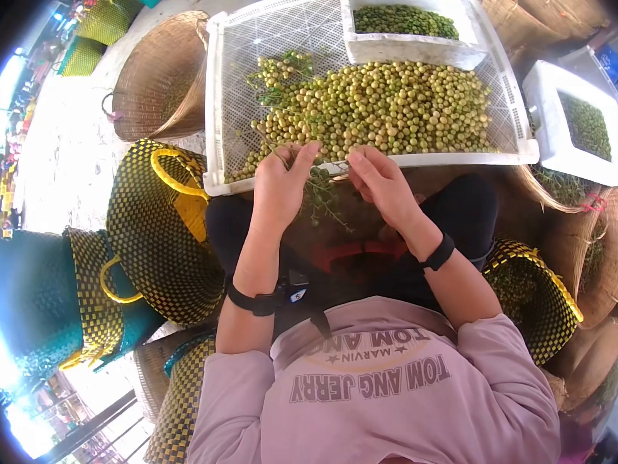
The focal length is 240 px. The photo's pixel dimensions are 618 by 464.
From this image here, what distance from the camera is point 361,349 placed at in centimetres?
23.6

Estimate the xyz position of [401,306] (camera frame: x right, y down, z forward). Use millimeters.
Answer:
(152, 123, 359)

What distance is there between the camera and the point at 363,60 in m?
0.45

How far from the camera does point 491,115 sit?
0.41 m

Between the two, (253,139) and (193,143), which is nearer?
(253,139)

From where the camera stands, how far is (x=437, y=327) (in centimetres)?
31.5

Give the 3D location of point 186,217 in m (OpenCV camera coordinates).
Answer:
(-0.643, -0.079, 1.127)

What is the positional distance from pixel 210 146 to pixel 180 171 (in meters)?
0.66

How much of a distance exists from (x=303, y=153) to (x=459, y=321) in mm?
332

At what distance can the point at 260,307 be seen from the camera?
0.30 meters

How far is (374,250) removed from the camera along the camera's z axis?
82.2 centimetres

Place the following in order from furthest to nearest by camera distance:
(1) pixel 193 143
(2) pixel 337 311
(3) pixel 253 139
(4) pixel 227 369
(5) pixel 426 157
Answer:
1. (1) pixel 193 143
2. (3) pixel 253 139
3. (5) pixel 426 157
4. (2) pixel 337 311
5. (4) pixel 227 369

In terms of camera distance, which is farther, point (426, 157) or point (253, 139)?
point (253, 139)

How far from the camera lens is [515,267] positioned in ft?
2.53

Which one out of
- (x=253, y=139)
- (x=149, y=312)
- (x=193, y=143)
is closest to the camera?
(x=253, y=139)

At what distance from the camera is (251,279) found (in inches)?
11.28

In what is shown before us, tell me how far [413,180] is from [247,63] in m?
0.77

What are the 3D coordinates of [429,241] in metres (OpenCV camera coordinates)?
(0.159, 0.011, 0.286)

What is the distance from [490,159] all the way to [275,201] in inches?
18.60

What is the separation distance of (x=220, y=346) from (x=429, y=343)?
29.6cm

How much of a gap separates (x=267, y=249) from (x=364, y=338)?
0.523 ft

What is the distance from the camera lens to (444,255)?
0.917ft

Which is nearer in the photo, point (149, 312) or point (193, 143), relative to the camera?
point (149, 312)
